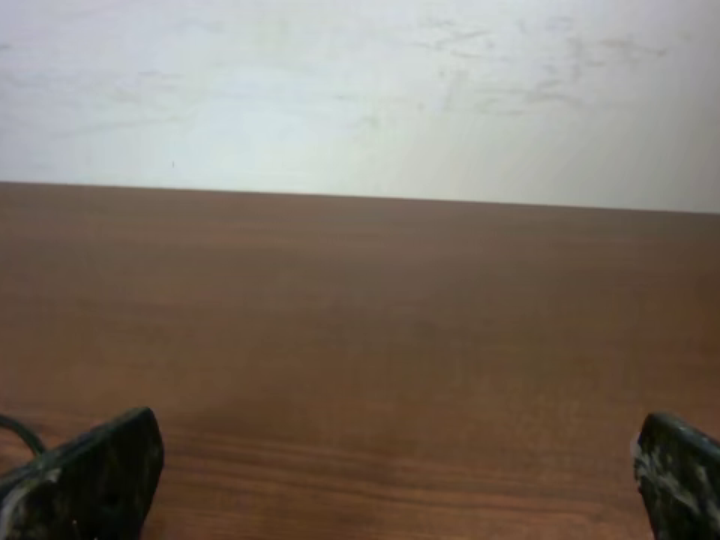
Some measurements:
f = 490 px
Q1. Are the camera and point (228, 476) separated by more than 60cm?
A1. Nope

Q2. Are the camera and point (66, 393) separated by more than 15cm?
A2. Yep

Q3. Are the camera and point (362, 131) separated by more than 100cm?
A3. Nope

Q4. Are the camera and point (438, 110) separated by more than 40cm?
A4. Yep

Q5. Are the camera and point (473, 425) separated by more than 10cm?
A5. Yep

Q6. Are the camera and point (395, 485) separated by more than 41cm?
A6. Nope

